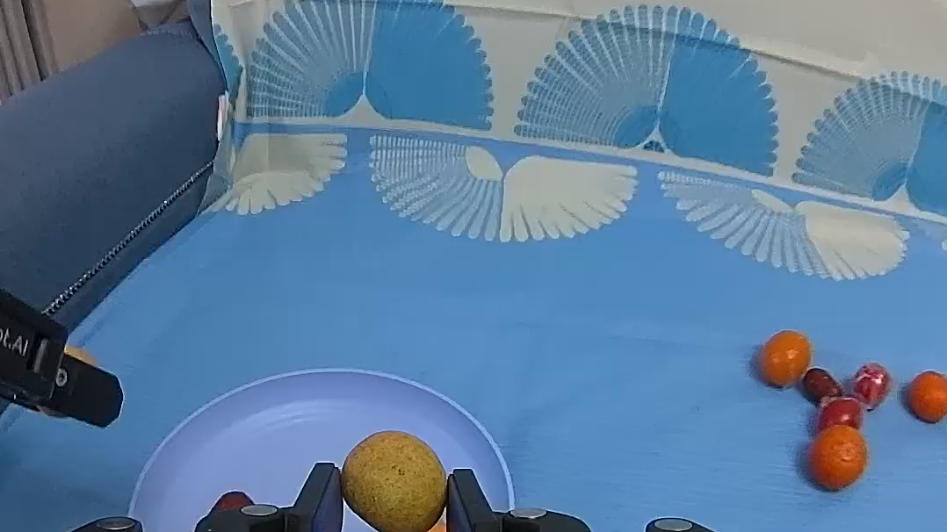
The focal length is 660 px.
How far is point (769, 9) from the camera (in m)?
0.527
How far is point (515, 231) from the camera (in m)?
0.577
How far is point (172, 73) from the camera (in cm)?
62.2
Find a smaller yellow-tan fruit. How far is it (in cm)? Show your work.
Position in the image: (393, 475)
Edges: (357, 445), (435, 522)
Apparent size = sqrt((435 - 357)^2 + (522 - 445)^2) = 110 px
True size: about 2.4 cm
Depth = focal length * true size / apparent size = 660 * 2.4 / 110 = 14.4 cm
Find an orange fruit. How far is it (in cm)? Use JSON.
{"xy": [837, 459], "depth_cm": 31.7}
